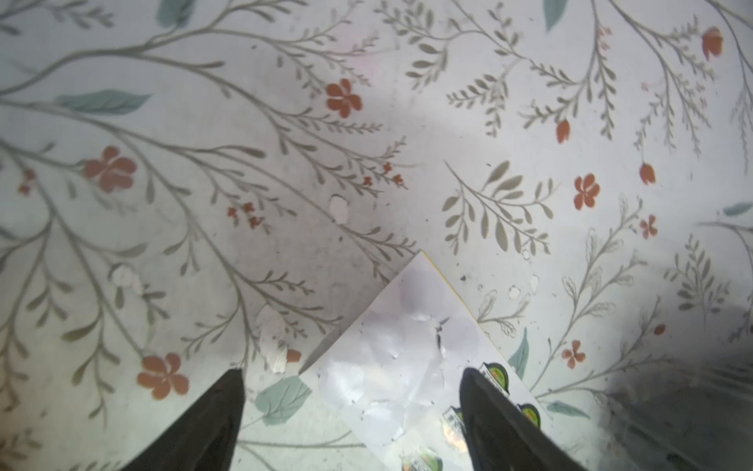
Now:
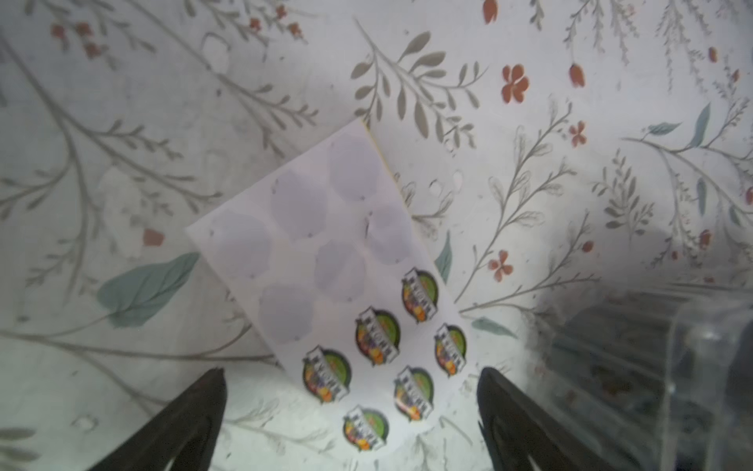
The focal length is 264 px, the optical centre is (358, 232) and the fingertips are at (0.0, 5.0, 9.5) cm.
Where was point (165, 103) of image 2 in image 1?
[302, 252]
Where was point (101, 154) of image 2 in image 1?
[258, 297]
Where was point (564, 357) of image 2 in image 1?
[638, 440]
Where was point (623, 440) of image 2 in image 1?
out of view
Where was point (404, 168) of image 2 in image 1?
[487, 279]
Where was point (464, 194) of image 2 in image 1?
[539, 295]
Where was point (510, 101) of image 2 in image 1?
[582, 207]
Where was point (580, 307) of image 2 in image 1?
[653, 386]
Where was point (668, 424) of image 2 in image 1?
out of view
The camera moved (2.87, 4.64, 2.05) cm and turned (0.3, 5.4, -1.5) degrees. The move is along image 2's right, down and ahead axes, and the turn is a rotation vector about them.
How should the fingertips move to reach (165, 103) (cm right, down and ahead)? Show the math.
Same point in image 1: (302, 252)
Lens distortion: small
With the camera's turn undone = (302, 252) rotated by (-0.3, -5.4, 1.5) degrees = (275, 252)
Parallax in y = 252 - 103 = 149 px
Pixels from centre = 252 - 232 = 20 px
Depth = (focal length · move down - pixels from centre · move ahead) / parallax = (264 · 4.64 - 20 · 2.05) / 149 = (1224.96 - 41) / 149 = 1183.96 / 149 = 7.9 cm
Right of the camera ≈ -5.8 cm
Down from the camera ≈ -3.7 cm
From the fingertips = (right, down, depth) - fingertips = (-5.8, -3.7, 7.9) - (0.0, 5.0, 9.5) = (-5.8, -8.7, -1.6) cm
If I closed now, would that point be between the fingertips? no
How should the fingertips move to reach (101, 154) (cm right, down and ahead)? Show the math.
Same point in image 1: (258, 297)
Lens distortion: small
With the camera's turn undone = (258, 297) rotated by (-0.3, -5.4, 1.5) degrees = (226, 298)
Parallax in y = 298 - 154 = 144 px
Pixels from centre = 298 - 232 = 66 px
Depth = (focal length · move down - pixels from centre · move ahead) / parallax = (264 · 4.64 - 66 · 2.05) / 144 = (1224.96 - 135.3) / 144 = 1089.66 / 144 = 7.6 cm
Right of the camera = (x - centre x) · depth / focal length = (101 - 358) · 7.6 / 264 = -7.4 cm
Down from the camera = (y - centre y) · depth / focal length = (154 - 232) · 7.6 / 264 = -2.2 cm
From the fingertips = (right, down, depth) - fingertips = (-7.4, -2.2, 7.6) - (0.0, 5.0, 9.5) = (-7.4, -7.2, -1.9) cm
If I closed now, would that point be between the fingertips? no
